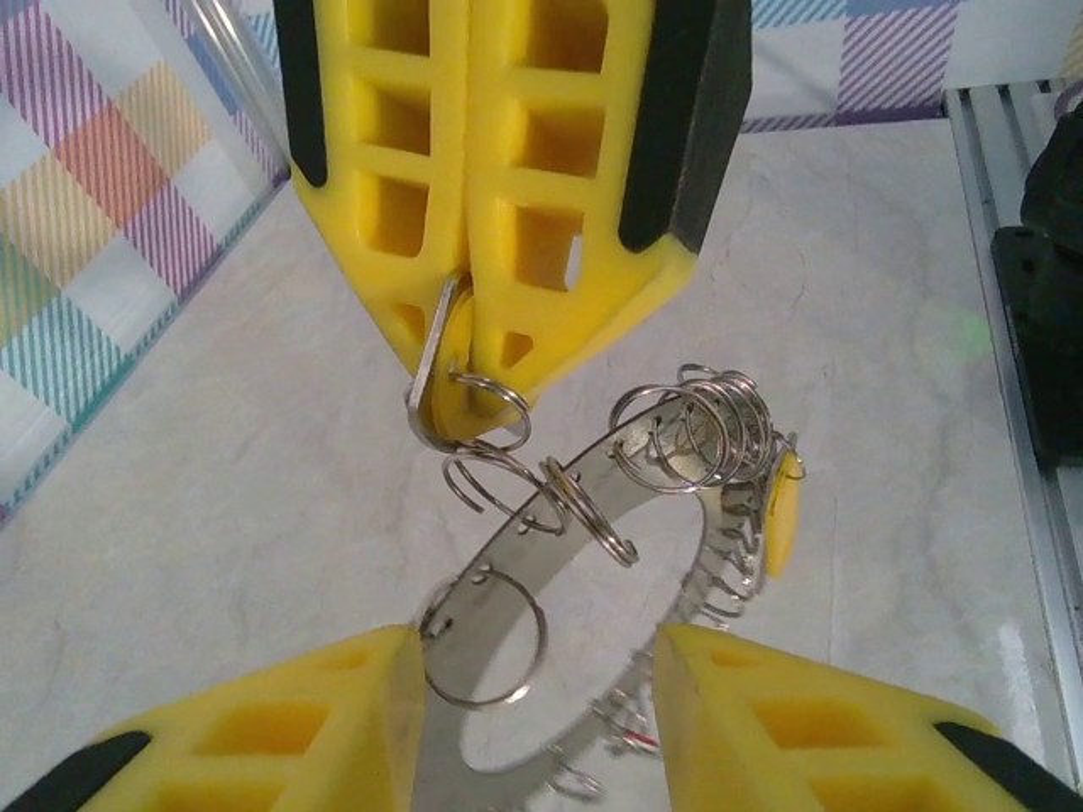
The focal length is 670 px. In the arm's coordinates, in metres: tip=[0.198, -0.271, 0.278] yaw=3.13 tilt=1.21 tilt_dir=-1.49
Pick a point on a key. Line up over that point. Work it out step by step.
Key: pixel (427, 369)
Where the gripper would land: below the picture
Error right in the picture ~ -0.004 m
Error up in the picture ~ 0.023 m
Picture right, in the arm's axes = (cos(yaw), sin(yaw)) = (cos(3.13), sin(3.13)) = (-1.000, 0.012)
Picture up, in the arm's axes = (-sin(yaw), cos(yaw)) = (-0.012, -1.000)
Move = error right * picture right + error up * picture up = -0.004 * (-1.000, 0.012) + 0.023 * (-0.012, -1.000) = (0.004, -0.023) m
Goal = tip + move = (0.198, -0.271) + (0.004, -0.023) = (0.202, -0.294) m
Distance to move = sqrt(0.004**2 + (-0.023)**2) = 0.023 m
Lined up already (within 0.02 m)? 0.023 >= 0.02, so no
